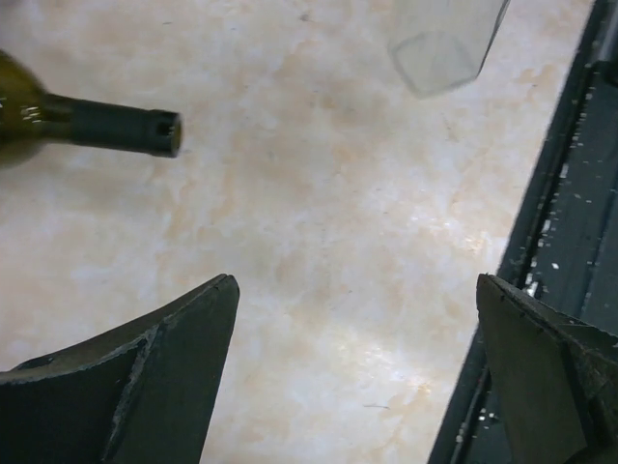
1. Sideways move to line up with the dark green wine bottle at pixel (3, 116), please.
Estimate: 7.7 inches to the left.
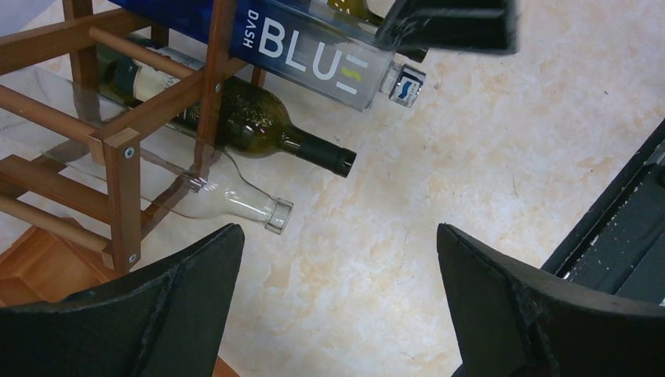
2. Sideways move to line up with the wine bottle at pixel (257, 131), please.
Estimate: 3.2 inches to the left.
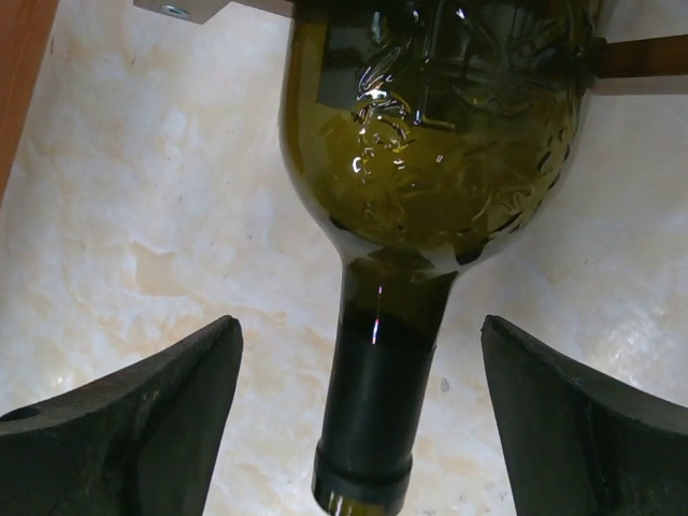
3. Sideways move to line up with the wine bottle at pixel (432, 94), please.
Estimate: 0.6 inches to the right.
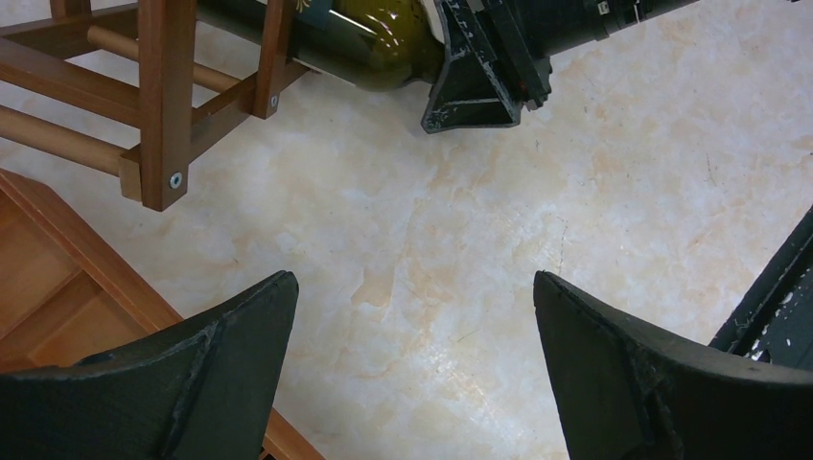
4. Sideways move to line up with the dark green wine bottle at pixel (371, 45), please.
Estimate: 1.0 inches to the left.
